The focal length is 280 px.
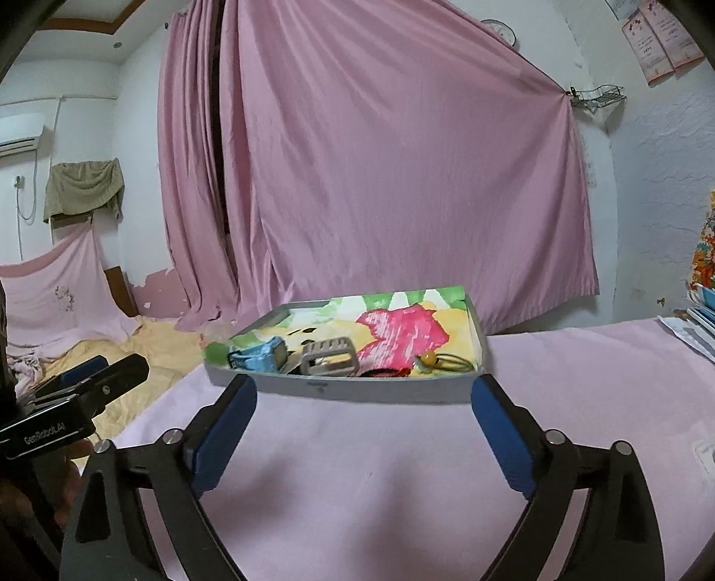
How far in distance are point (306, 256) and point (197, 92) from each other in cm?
123.8

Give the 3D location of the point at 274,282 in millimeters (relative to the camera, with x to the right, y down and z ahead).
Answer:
(-320, -32, 1063)

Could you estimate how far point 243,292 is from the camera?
121.7 centimetres

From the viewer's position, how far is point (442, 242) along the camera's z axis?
1.01 metres

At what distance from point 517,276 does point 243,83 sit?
4.781 feet

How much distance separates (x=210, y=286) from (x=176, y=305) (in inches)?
19.06

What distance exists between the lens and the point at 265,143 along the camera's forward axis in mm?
1031

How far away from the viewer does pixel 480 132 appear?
2.865 feet

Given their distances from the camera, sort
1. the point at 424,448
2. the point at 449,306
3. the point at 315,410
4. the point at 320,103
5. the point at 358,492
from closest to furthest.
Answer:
the point at 358,492 → the point at 424,448 → the point at 315,410 → the point at 449,306 → the point at 320,103

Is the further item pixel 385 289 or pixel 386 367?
pixel 385 289

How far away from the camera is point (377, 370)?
31.1cm

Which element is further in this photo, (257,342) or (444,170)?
(444,170)

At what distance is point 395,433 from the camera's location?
0.22m

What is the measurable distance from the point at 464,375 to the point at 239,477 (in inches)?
8.33

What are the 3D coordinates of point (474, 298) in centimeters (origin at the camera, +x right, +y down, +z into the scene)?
(44.5, 2.7, 101.1)

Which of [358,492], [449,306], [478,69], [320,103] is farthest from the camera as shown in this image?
[320,103]

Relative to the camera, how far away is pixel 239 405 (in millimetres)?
89

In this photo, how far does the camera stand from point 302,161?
3.428ft

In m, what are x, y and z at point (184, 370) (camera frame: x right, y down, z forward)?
(-0.759, 0.341, 1.032)

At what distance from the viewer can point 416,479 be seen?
16.7 centimetres

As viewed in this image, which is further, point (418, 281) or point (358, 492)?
point (418, 281)

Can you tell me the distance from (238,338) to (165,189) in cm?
162.2

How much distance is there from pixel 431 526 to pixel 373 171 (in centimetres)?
107.6
